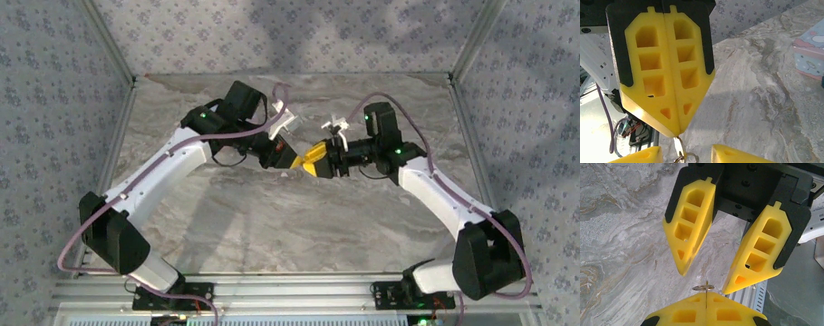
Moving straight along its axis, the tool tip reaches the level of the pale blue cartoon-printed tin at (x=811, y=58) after 26 cm.
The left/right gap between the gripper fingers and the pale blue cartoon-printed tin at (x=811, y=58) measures 25 cm right.
